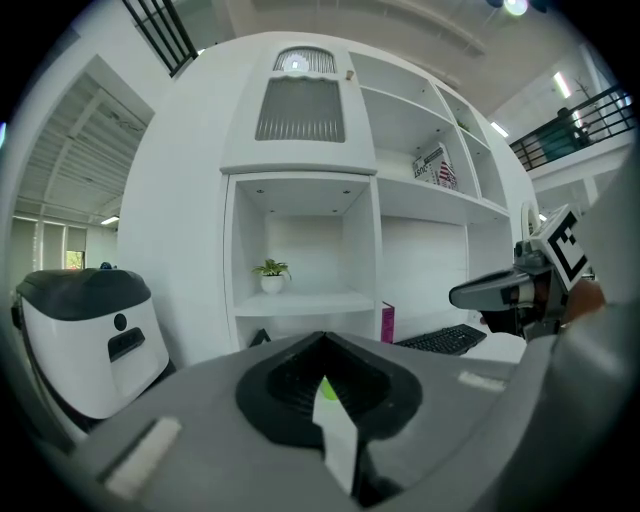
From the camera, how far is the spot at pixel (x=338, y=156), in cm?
25 centimetres
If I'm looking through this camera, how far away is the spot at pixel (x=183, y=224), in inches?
20 inches
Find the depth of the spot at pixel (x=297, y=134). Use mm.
240 millimetres
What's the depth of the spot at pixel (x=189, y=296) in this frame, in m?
0.51 metres
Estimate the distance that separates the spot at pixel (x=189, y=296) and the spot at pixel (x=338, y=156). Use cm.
73 centimetres
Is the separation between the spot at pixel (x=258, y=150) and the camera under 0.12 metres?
no
